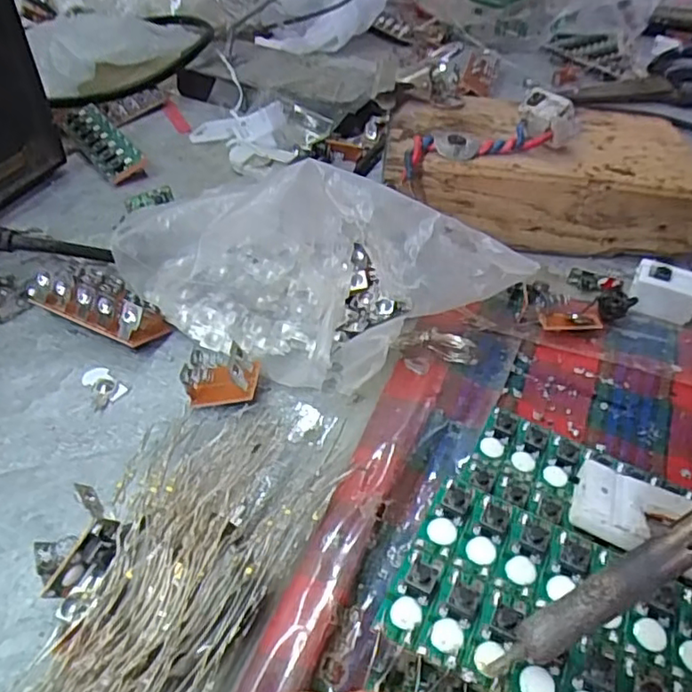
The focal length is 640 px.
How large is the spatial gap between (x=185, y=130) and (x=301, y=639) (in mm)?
293

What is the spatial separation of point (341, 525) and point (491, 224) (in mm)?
165

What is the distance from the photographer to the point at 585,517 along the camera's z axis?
0.521 ft

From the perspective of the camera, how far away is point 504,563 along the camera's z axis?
0.470 feet

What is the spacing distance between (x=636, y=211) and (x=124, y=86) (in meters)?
0.281

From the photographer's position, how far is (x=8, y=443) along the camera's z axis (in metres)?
0.194

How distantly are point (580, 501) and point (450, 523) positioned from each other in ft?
0.123

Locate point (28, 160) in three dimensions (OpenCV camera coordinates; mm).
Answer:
(-145, -85, 290)

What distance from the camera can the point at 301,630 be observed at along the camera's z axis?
153 millimetres

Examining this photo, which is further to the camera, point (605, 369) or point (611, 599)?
point (605, 369)

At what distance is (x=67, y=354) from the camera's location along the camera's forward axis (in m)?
0.224

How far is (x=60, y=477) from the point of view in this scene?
0.187 meters

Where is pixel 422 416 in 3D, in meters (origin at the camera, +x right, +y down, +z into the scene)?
(0.025, 0.023, 0.207)

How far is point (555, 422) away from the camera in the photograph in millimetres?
216

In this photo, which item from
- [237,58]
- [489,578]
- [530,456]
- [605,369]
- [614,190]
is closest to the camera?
[489,578]

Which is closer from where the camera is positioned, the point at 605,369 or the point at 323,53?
the point at 605,369

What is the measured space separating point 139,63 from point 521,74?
0.855 feet

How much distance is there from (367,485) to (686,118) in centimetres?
38.8

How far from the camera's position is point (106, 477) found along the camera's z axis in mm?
188

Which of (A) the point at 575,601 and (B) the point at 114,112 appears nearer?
(A) the point at 575,601

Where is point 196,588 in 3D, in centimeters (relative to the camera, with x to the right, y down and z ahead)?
(-3.6, 5.8, 15.3)

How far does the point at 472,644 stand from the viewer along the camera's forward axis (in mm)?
130

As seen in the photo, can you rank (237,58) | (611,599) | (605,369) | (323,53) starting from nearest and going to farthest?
(611,599) → (605,369) → (237,58) → (323,53)
